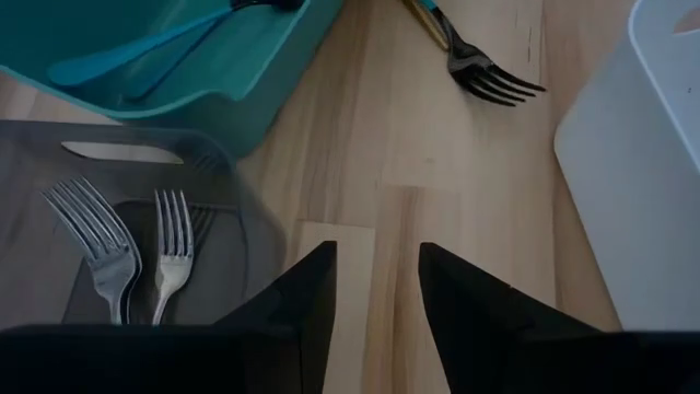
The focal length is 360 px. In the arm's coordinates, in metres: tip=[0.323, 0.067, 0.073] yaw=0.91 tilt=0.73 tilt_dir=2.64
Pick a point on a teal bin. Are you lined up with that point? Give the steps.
Teal bin: at (222, 94)
Where the gripper would land if lowered vertically: (394, 293)
Offset right in the image ~ -0.068 m
Offset up in the image ~ 0.075 m
Image right, in the arm's axes = (cos(yaw), sin(yaw)) = (cos(0.91), sin(0.91)) = (0.614, 0.790)
Image up, in the arm's axes = (-sin(yaw), cos(yaw)) = (-0.790, 0.614)
Move = offset right * image right + offset up * image up = -0.068 * (0.614, 0.790) + 0.075 * (-0.790, 0.614) = (-0.101, -0.008) m
New position = tip + move = (0.323, 0.067) + (-0.101, -0.008) = (0.222, 0.059) m
Length of the move = sqrt((-0.101)**2 + (-0.008)**2) = 0.101 m
Lined up (within 0.02 m)? 0.101 >= 0.02, so no
